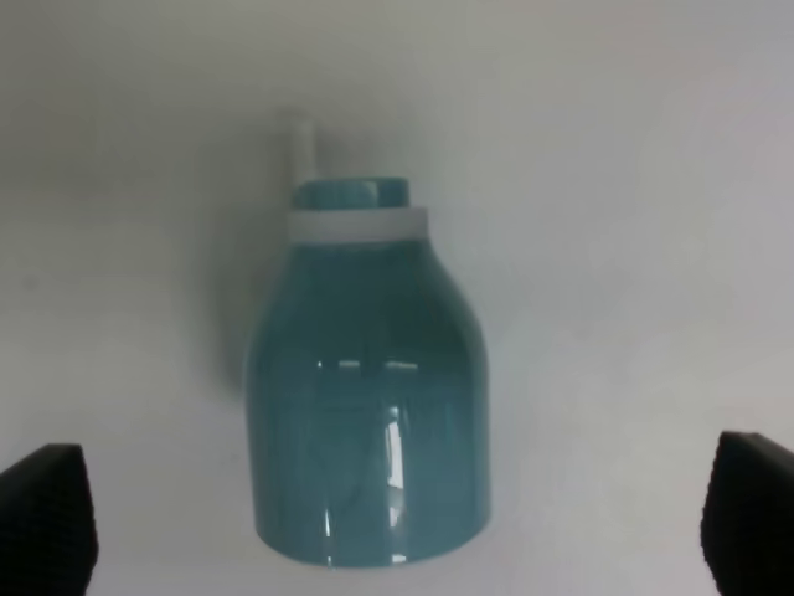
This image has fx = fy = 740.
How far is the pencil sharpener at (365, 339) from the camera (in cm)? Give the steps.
Physical size ≈ 8.7 cm
Edges: (362, 178), (371, 566)
Apparent size = √((371 - 362)² + (566 - 178)²) = 388 px
Distance = focal length × physical size / apparent size = 740 × 8.7 / 388 = 16.6 cm
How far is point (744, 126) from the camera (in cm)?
24.3
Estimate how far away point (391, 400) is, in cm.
16.5
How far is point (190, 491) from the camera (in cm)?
25.7
